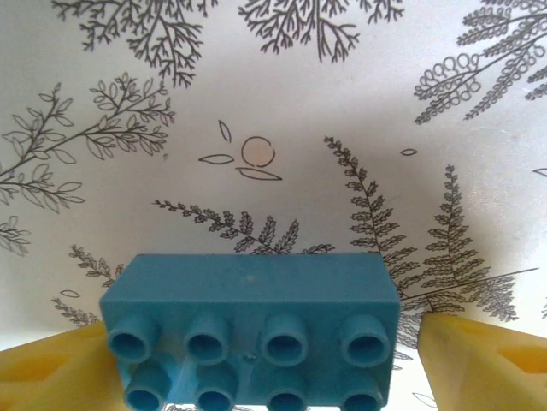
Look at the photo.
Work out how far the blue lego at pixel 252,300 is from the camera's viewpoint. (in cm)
7.0
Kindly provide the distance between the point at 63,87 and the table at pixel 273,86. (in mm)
46
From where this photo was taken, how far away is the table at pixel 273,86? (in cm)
7.0
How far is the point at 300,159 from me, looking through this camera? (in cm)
7.6
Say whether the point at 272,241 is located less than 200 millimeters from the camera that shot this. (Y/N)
Y
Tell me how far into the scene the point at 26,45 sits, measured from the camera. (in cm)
6.9
